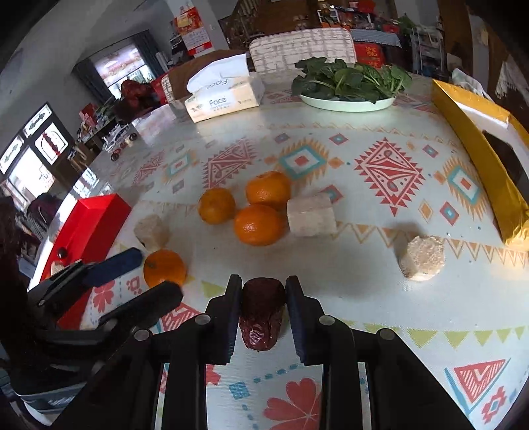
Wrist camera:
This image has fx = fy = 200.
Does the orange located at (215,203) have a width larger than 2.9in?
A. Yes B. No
B.

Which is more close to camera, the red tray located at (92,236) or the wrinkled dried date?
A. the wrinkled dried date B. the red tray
A.

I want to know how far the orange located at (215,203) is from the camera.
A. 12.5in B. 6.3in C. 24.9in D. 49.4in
B.

